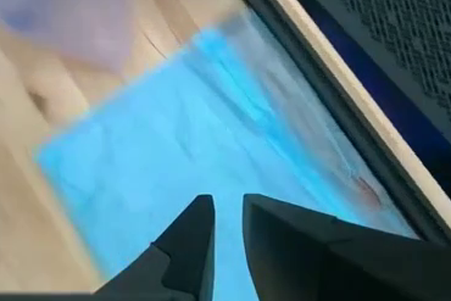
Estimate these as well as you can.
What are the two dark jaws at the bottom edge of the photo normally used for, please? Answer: Gripping and holding objects
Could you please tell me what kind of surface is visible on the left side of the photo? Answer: A light wooden surface
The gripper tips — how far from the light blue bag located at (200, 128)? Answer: 0.27 m
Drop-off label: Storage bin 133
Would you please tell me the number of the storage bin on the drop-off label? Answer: The drop-off label gives storage bin number 133.
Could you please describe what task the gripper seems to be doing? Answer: The gripper seems to be reaching for a flat blue item, perhaps to pick it up.
